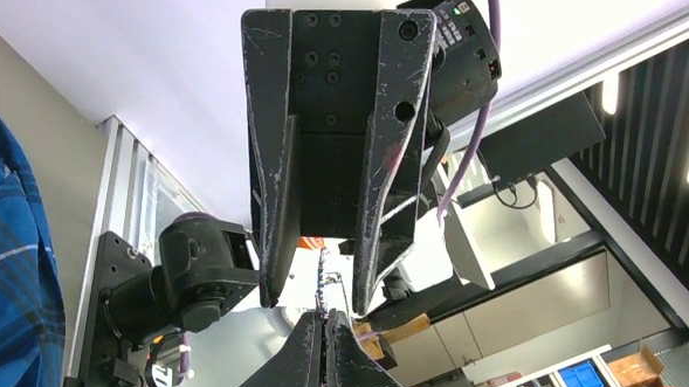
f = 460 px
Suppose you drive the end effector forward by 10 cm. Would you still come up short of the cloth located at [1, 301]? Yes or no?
no

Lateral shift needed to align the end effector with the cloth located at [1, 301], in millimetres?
left 206 mm

